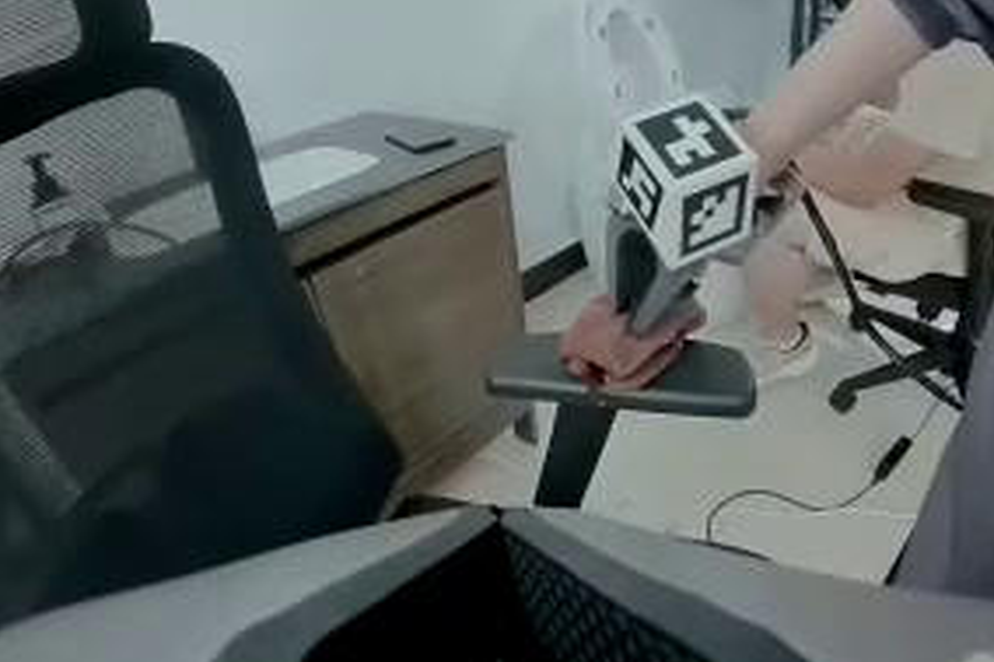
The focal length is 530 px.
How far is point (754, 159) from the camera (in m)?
0.304
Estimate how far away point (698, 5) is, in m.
1.830
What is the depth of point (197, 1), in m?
0.893
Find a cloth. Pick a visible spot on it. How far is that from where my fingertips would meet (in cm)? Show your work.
Where the fingertips would meet: pixel (537, 499), depth ~ 11.0 cm
Cloth: pixel (603, 352), depth ~ 44.6 cm
Ahead = object depth - fingertip depth = 44.6 - 11.0 = 33.6 cm
Right of the fingertips ~ 8.0 cm
Down from the fingertips ~ 2.9 cm
Straight-line distance = sqrt(ahead**2 + right**2 + down**2) = sqrt(33.6**2 + 8.0**2 + 2.9**2) = 34.7 cm
